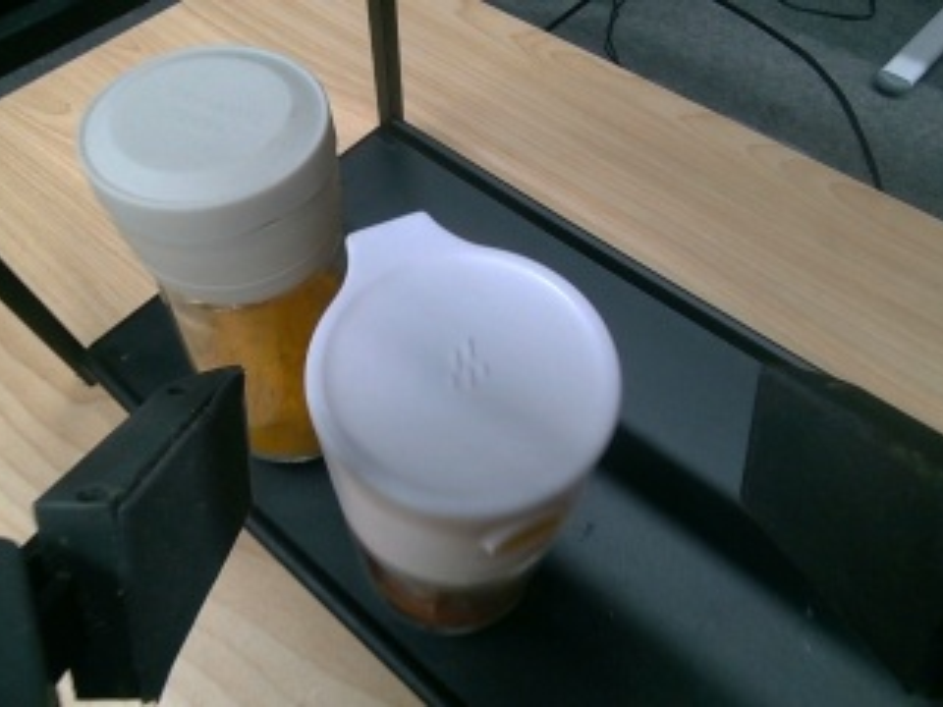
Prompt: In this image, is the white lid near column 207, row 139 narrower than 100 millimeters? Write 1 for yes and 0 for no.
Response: 1

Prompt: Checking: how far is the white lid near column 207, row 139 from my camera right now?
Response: 138 millimeters.

